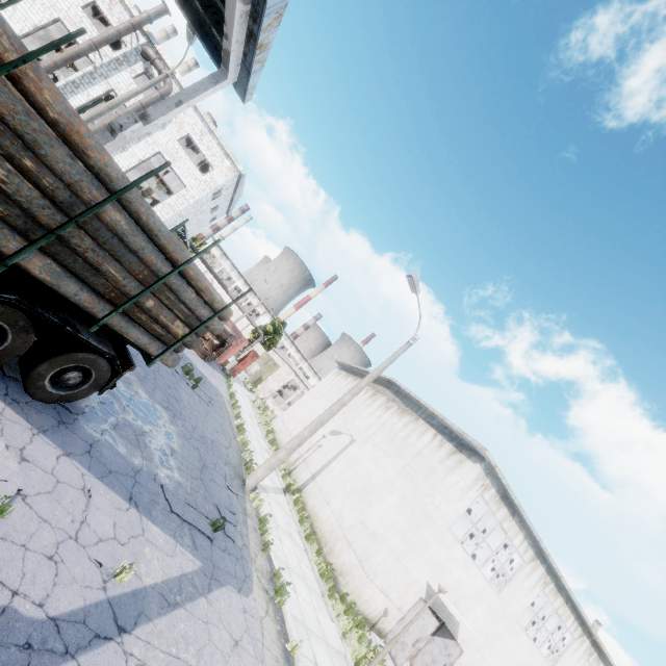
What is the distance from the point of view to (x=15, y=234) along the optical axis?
4184 mm

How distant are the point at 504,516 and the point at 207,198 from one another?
29541 mm

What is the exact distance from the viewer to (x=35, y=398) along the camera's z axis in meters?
5.87

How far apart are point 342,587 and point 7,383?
13149 mm

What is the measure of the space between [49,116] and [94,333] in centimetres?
369

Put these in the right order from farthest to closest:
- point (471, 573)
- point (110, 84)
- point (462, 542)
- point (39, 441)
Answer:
1. point (462, 542)
2. point (110, 84)
3. point (471, 573)
4. point (39, 441)

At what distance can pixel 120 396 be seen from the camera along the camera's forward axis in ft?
28.8

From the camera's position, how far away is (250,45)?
816 centimetres

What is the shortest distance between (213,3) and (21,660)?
12638mm

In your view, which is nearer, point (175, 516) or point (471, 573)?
point (175, 516)

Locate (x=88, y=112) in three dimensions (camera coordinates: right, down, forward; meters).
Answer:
(-11.57, -10.44, 15.79)

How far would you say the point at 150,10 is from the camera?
22.0 m

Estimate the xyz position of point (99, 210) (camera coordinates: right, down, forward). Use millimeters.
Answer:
(-3173, -1661, 4523)

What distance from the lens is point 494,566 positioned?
36406 mm

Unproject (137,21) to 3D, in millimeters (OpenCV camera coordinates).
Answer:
(-12808, -20459, 21859)

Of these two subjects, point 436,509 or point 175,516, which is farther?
point 436,509

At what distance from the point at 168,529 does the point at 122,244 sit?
5448mm

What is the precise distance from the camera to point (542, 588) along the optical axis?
17047 mm

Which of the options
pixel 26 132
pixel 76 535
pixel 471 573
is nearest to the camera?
pixel 26 132

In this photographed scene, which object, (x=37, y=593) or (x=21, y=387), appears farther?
(x=21, y=387)

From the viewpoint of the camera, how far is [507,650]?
16.8 meters

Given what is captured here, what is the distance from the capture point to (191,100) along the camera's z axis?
9.22 metres

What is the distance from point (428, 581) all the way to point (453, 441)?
19.0 ft
